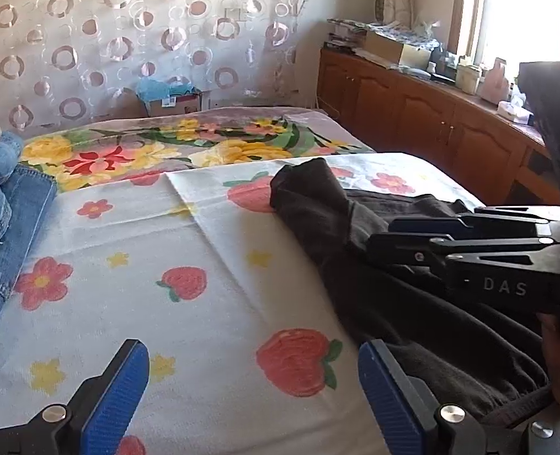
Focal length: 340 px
- pants in frame: yes
- deeper object, the surface at 312,360 vs the surface at 371,220: the surface at 371,220
- camera depth of the surface at 476,223: 18.6 centimetres
